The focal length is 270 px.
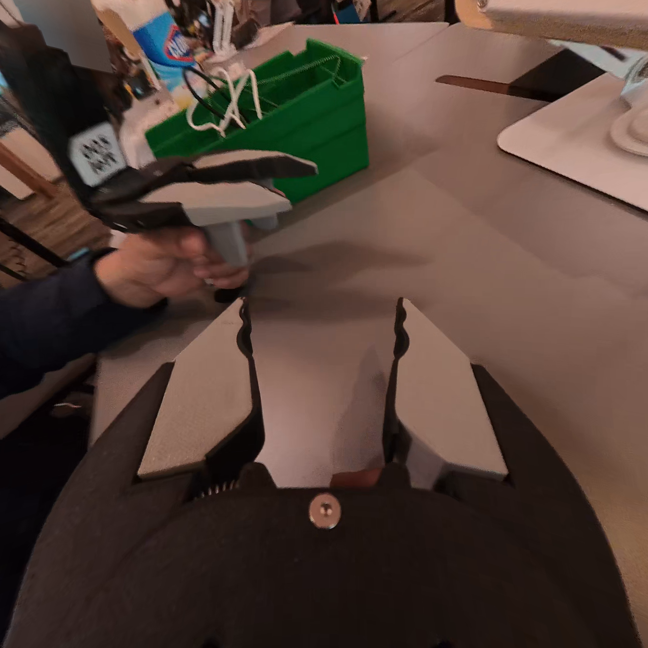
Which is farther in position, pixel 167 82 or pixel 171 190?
pixel 167 82

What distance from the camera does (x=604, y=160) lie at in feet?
0.752

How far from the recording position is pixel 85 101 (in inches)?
7.02

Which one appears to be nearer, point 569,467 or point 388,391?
point 388,391

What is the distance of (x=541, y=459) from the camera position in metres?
0.062

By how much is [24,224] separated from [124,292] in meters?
5.377

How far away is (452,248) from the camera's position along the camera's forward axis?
236 mm

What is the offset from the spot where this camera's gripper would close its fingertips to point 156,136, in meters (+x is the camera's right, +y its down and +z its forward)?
(-0.250, -0.265, 0.253)

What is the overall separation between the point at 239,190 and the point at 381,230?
162 mm

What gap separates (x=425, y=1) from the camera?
10.498 ft

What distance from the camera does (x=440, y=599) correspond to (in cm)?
4.0

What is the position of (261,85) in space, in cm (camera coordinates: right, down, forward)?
(-9.2, -35.0, 40.0)

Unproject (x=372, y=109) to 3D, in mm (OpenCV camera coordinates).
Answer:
(76, -340, 431)

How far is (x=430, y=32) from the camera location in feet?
1.727

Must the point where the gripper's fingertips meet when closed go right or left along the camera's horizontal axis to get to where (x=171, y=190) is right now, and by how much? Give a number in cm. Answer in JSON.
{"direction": "left", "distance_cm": 9.9}

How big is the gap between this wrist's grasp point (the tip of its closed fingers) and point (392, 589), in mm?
125

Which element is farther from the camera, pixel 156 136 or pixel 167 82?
pixel 167 82

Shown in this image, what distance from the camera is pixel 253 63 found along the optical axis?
2.899 ft

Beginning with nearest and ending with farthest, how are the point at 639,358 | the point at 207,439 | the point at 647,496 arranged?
1. the point at 207,439
2. the point at 647,496
3. the point at 639,358

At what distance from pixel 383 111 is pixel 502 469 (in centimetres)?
50.5

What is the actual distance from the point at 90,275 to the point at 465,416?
0.328 metres

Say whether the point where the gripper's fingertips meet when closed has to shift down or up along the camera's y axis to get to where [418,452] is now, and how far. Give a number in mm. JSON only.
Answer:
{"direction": "down", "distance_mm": 45}

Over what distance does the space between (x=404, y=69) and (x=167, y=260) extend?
0.535 metres

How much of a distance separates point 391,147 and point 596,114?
0.199 metres

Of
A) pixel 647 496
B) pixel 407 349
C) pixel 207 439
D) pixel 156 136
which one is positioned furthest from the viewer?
pixel 156 136

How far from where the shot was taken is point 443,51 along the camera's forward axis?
1.504 ft

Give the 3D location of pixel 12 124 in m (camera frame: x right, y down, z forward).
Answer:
(-4.671, -2.987, 4.074)
